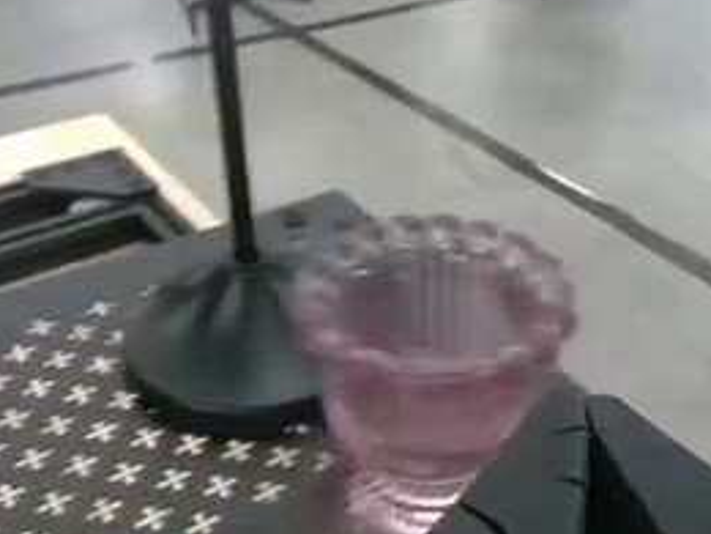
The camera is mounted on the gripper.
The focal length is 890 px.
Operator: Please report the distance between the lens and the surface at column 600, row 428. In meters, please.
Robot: 0.089
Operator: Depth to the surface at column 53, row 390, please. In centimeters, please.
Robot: 23.9
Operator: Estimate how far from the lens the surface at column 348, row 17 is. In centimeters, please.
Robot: 332.8
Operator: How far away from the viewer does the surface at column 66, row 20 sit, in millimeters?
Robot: 3204
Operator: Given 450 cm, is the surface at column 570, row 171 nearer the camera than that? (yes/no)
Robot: Yes
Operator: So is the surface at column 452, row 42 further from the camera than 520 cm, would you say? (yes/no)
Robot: No
